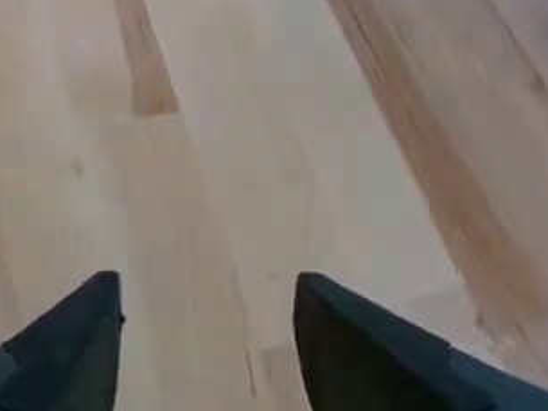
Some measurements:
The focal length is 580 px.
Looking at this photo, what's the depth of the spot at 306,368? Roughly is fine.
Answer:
The distance between the lens and the spot at 306,368 is 0.10 m.
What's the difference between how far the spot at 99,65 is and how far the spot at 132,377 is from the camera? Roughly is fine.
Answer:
The depth of the spot at 99,65 minus the depth of the spot at 132,377 comes out to 0.05 m.
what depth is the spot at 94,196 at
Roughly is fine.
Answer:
The distance between the lens and the spot at 94,196 is 0.22 m.
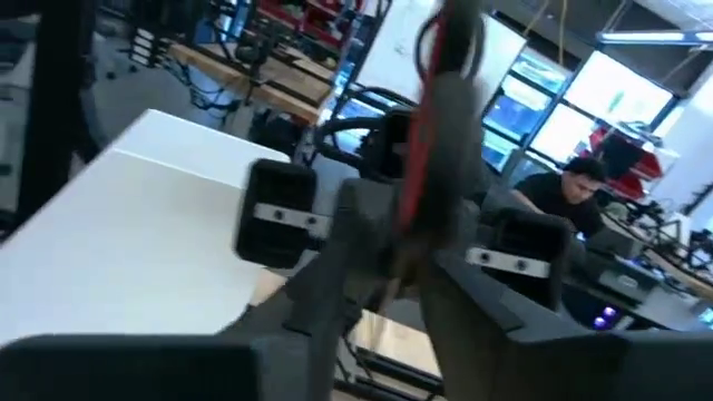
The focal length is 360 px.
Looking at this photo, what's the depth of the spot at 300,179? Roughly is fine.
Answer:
The distance between the lens and the spot at 300,179 is 0.21 m.
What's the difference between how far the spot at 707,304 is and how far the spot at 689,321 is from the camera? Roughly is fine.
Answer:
The depth of the spot at 707,304 minus the depth of the spot at 689,321 comes out to 0.65 m.
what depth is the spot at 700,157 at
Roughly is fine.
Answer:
The distance between the lens and the spot at 700,157 is 3.51 m.
